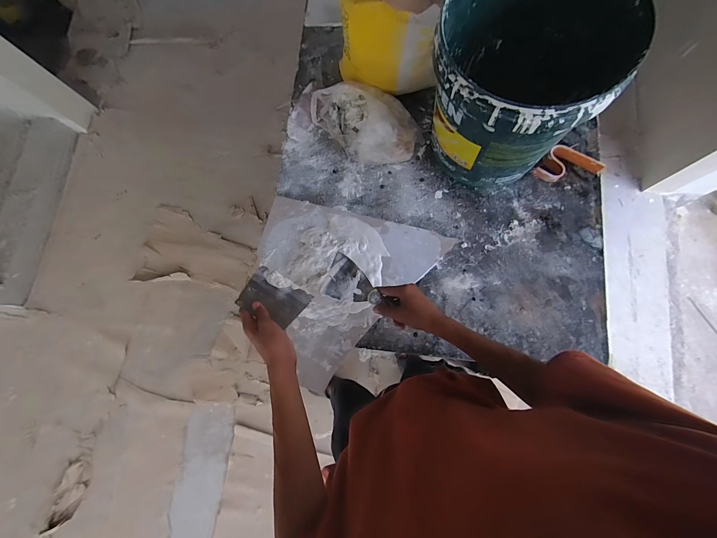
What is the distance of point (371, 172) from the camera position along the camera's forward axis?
2.674 ft

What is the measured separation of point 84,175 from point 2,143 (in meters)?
0.397

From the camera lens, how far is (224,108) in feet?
6.248

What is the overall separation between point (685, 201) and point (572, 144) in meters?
1.580

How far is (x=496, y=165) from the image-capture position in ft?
2.130

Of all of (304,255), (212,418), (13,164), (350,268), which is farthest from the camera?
(13,164)

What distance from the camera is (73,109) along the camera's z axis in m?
1.872

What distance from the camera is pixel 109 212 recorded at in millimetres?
1763

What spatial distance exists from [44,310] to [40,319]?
46mm

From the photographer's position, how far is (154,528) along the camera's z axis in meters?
1.448

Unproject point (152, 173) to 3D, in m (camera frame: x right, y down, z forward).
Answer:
(-1.198, -0.553, 1.835)

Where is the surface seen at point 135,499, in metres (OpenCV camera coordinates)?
(-1.041, 1.080, 1.476)

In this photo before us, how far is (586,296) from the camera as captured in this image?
0.713 meters

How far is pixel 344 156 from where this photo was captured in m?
0.828

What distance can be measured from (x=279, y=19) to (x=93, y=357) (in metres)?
2.213

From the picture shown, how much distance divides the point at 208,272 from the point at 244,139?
830 millimetres

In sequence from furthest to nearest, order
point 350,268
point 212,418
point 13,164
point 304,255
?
point 13,164
point 212,418
point 304,255
point 350,268

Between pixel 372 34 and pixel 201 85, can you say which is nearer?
pixel 372 34

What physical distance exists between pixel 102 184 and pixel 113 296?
69.3 cm

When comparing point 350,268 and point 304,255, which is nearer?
point 350,268

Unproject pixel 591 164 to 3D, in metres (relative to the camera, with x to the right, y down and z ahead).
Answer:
(0.541, -0.243, 0.733)

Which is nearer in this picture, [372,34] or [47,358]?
[372,34]

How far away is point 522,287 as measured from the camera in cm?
72.2
